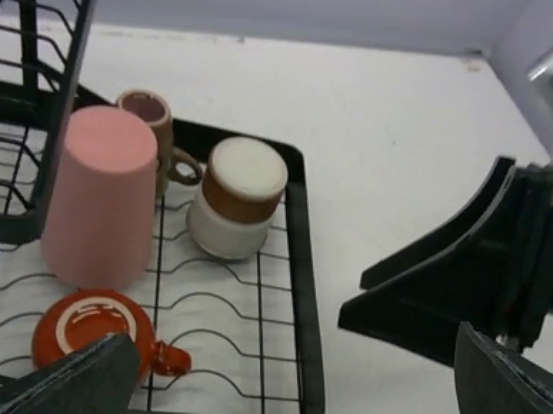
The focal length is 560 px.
(1) If the tall salmon-pink tumbler were slid straight toward the cream-and-brown cup @ <232, 209>, would it move right or left across the image?
Solution: right
(2) Which way could the cream-and-brown cup @ <232, 209> slide in the image and risk hitting the small brown cup @ <140, 102>, left or right?
Solution: left
(3) Would the centre of the photo get closer to the tall salmon-pink tumbler if the tall salmon-pink tumbler were nudged slightly leftward?
Solution: no
